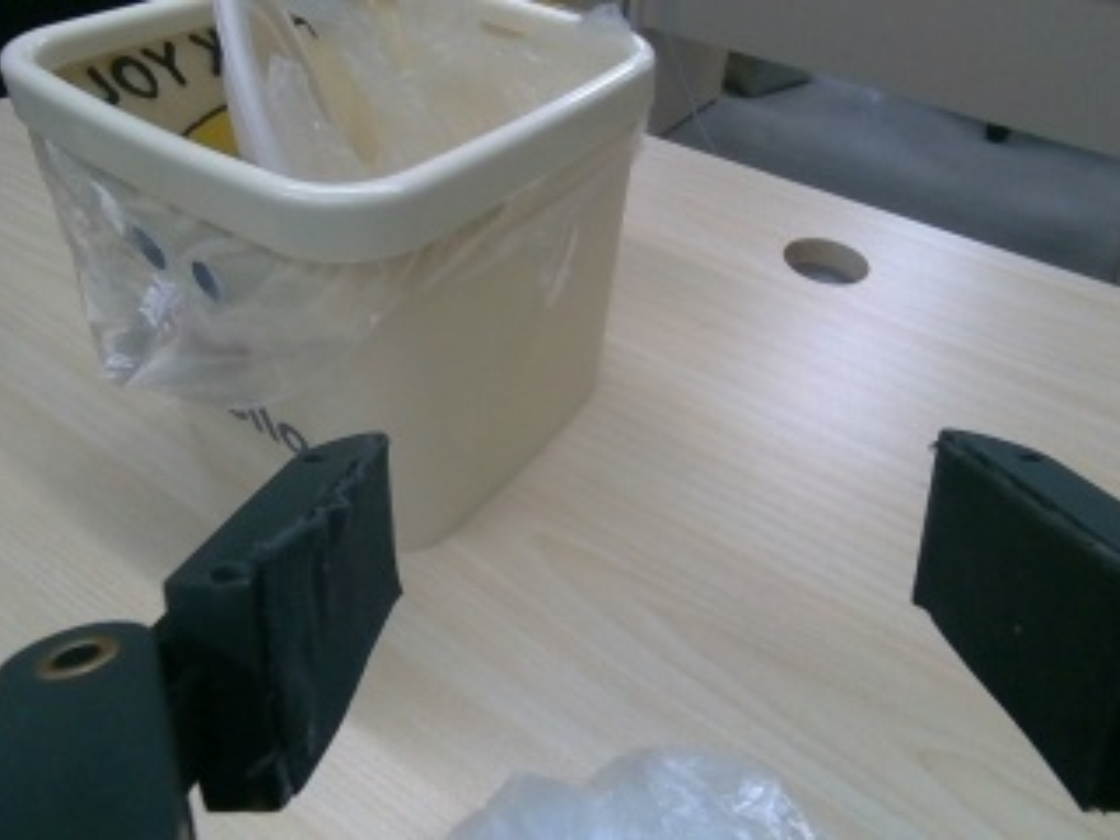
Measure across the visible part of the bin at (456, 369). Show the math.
True span ≈ 17.8 cm
Edge pixels: (76, 256), (607, 299)
Apparent span = sqrt((607 - 76)^2 + (299 - 256)^2) = 533 px
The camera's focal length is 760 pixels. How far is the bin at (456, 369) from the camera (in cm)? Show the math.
Depth = focal length * true span / apparent span = 760 * 17.8 / 533 = 25.4 cm
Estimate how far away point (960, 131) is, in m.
2.188
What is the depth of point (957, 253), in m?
0.461
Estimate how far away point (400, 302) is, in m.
0.198
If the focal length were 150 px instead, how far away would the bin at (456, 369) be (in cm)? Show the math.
Depth = focal length * true span / apparent span = 150 * 17.8 / 533 = 5.0 cm
